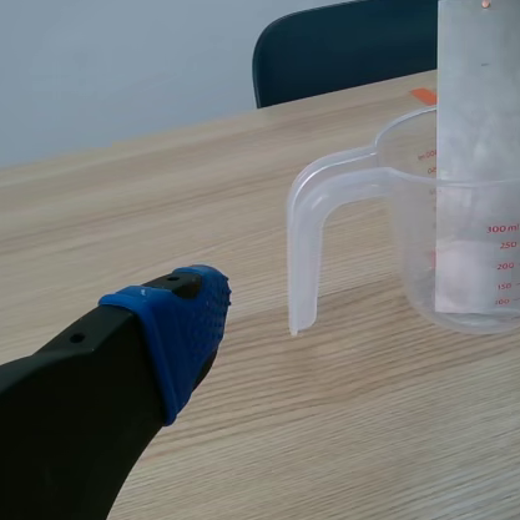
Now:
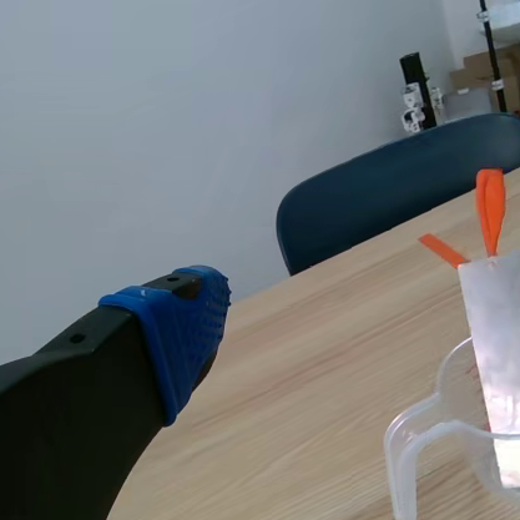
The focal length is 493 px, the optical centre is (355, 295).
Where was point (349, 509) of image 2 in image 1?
[241, 313]
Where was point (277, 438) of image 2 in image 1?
[183, 240]
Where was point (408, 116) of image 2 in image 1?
hidden
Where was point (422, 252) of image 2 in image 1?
[409, 102]
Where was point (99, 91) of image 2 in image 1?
out of view
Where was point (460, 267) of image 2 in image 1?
[443, 4]
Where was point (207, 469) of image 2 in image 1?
[92, 260]
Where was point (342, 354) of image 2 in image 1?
[287, 176]
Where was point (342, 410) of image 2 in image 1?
[267, 224]
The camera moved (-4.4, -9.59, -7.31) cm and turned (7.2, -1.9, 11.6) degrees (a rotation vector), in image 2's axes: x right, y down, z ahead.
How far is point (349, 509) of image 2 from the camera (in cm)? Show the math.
In image 1: (241, 313)
Lens distortion: small
Without the rotation = (241, 313) rotated by (-7.2, 1.9, -11.6) degrees = (269, 396)
Disparity in y = 396 - 509 = -113 px
Pixels from centre = 396 - 295 = 101 px
Depth = (focal length × move down - pixels from centre × move ahead) / disparity = (493 × (-9.59) - 101 × (-7.31)) / (-113) = (-4727.87 - (-738.31)) / (-113) = -3989.56 / (-113) = 35.3 cm
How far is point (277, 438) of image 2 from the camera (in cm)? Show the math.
In image 1: (183, 240)
Lens distortion: small
Without the rotation = (183, 240) rotated by (-7.2, 1.9, -11.6) degrees = (200, 336)
Disparity in y = 336 - 438 = -102 px
Pixels from centre = 336 - 295 = 41 px
Depth = (focal length × move down - pixels from centre × move ahead) / disparity = (493 × (-9.59) - 41 × (-7.31)) / (-102) = (-4727.87 - (-299.71)) / (-102) = -4428.16 / (-102) = 43.4 cm
